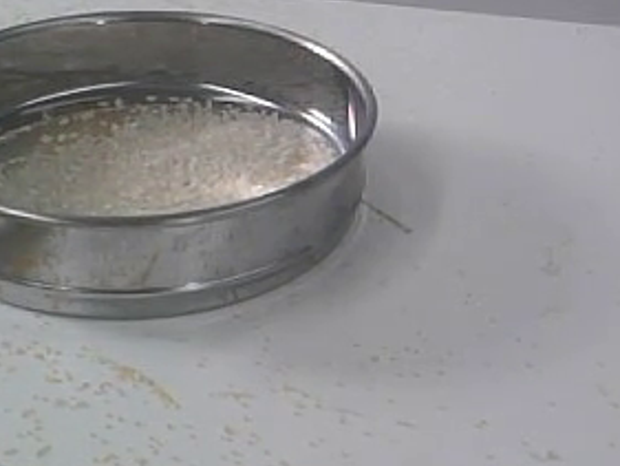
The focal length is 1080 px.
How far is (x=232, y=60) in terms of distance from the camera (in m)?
0.580

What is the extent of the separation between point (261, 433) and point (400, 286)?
107mm

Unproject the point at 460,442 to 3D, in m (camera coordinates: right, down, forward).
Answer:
(0.054, 0.075, 0.383)

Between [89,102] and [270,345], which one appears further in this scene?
[89,102]

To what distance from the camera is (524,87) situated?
0.627 metres

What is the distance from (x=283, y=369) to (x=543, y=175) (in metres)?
0.198

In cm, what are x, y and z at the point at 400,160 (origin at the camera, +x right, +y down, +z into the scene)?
(4.6, -3.7, 55.5)

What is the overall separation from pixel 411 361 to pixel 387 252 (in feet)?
0.247

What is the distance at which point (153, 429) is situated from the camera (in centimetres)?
38.9

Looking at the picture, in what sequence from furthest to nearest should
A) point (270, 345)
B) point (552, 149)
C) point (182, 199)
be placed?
1. point (552, 149)
2. point (182, 199)
3. point (270, 345)

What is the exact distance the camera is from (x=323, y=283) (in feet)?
1.525

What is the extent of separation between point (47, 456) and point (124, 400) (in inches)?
1.43

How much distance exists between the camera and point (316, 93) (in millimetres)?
557

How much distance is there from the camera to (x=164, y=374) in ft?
1.360

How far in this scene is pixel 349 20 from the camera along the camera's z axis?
2.317ft

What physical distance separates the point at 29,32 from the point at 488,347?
283 mm

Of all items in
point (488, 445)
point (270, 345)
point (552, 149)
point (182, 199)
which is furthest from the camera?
point (552, 149)

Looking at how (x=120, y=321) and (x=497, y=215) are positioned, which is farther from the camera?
(x=497, y=215)

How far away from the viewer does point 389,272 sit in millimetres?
472

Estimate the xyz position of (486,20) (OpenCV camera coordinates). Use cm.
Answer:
(11.4, -13.7, 71.0)

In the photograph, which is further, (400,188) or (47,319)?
(400,188)

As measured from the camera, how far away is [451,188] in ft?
1.747

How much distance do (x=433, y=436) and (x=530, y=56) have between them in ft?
1.128
